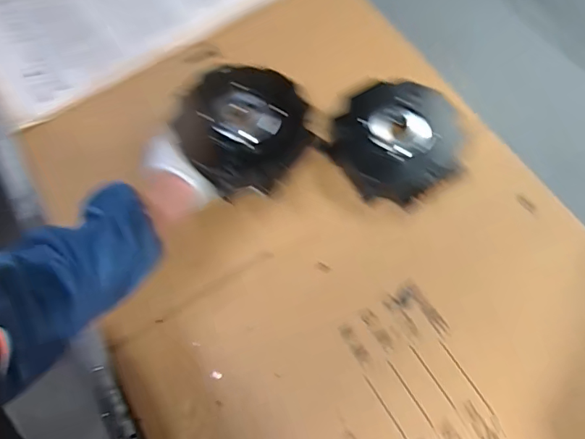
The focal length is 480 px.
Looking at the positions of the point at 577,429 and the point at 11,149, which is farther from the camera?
the point at 11,149

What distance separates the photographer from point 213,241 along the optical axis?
61.5 centimetres

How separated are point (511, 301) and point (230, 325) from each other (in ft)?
1.168

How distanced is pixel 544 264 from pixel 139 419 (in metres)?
0.528

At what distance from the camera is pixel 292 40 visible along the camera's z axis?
0.792m

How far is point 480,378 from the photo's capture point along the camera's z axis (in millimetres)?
574

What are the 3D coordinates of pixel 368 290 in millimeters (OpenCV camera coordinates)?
(95, 88, 599)

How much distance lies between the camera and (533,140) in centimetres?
90.1

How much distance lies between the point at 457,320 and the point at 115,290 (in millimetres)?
403

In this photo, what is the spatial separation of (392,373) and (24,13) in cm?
76.4

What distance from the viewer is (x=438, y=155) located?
0.617m

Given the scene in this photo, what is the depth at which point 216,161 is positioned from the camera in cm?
56.6

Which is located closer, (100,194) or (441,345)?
(100,194)

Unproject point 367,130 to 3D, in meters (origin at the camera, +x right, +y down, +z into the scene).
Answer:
(0.100, -0.119, 0.630)

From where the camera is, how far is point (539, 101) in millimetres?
880

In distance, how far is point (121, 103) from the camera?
28.43 inches

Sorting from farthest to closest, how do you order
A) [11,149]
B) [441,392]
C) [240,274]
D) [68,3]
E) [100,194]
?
1. [68,3]
2. [11,149]
3. [240,274]
4. [441,392]
5. [100,194]

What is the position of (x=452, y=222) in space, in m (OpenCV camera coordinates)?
(0.213, 0.004, 0.633)

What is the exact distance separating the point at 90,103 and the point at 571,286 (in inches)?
27.93

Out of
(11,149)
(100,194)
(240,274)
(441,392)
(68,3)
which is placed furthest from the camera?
(68,3)

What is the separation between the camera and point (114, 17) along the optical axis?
790mm

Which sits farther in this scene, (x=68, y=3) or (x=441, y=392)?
(x=68, y=3)

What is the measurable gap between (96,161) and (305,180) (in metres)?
0.354
